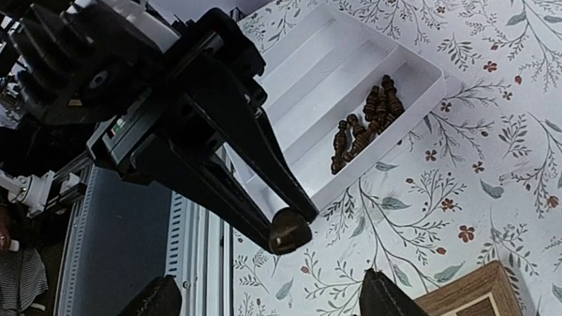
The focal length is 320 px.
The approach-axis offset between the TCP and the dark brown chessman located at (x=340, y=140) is 26.7 cm.
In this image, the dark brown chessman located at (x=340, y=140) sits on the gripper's right.
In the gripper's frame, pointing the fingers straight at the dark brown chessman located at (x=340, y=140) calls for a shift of 9.1 cm to the right and 8.4 cm down.
